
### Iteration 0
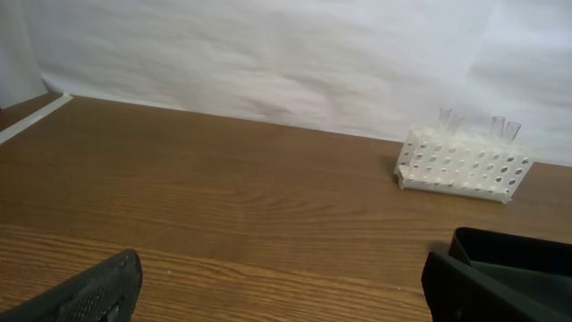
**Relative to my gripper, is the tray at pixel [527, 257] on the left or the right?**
right


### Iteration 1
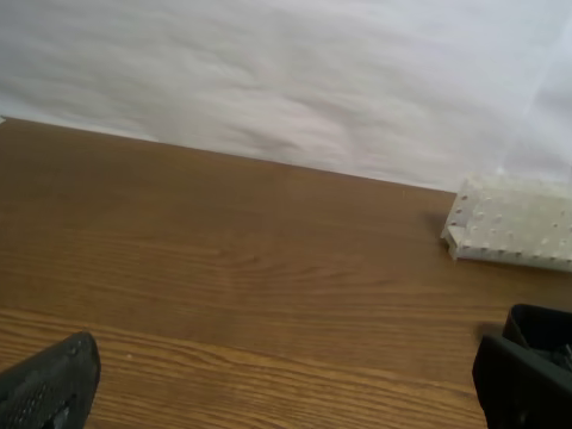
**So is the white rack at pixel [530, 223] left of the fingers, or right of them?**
right

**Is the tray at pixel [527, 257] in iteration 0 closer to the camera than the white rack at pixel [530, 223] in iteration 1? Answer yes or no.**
yes

